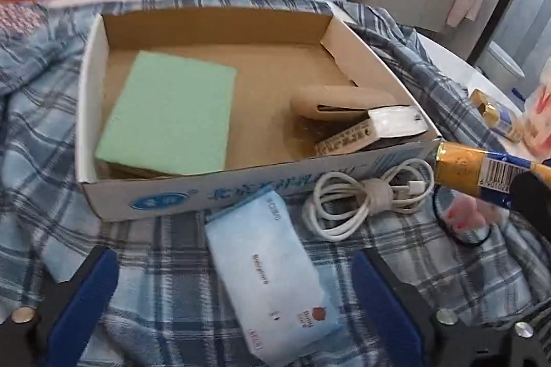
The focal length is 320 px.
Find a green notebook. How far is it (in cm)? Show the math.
Pixel: (169, 119)
Edges: (114, 107), (228, 127)
Span in pixels = √((228 − 114)² + (127 − 107)²) = 116 px
Physical span ≈ 6.9 cm
Depth = focal length × physical span / span in pixels = 320 × 6.9 / 116 = 19.0 cm
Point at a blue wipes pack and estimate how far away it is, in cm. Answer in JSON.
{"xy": [283, 309], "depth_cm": 12.5}
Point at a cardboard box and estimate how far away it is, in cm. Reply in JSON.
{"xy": [278, 52], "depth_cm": 30.0}
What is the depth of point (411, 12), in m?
1.282
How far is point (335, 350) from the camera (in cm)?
13.5
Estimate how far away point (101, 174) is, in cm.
16.8
